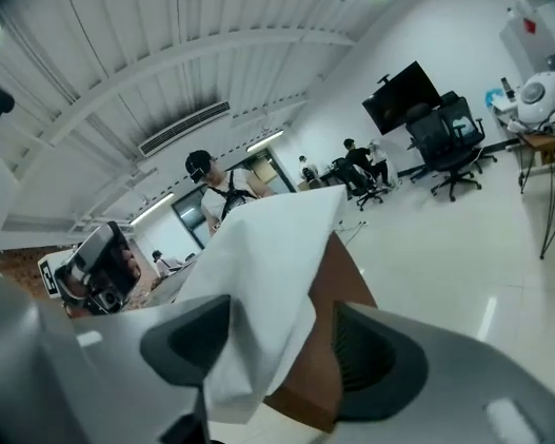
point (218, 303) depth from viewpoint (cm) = 7.3
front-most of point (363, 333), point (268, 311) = point (363, 333)
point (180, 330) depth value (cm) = 5.0
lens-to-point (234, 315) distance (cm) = 8.5
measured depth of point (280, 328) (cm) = 7.6
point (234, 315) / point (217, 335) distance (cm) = 1.6
